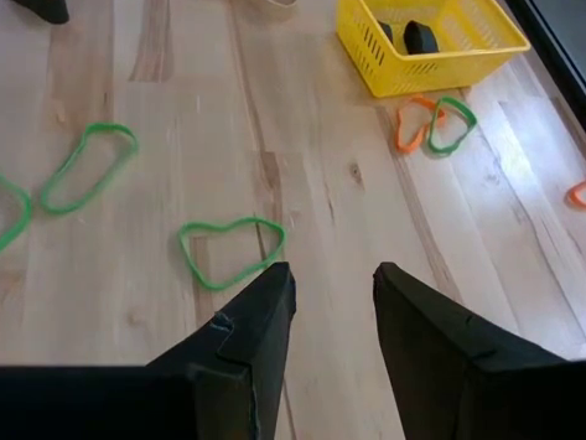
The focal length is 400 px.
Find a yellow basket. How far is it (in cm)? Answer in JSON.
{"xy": [481, 39], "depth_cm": 39.0}
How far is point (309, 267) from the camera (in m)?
0.265
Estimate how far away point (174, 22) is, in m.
0.335
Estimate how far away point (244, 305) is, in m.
0.077
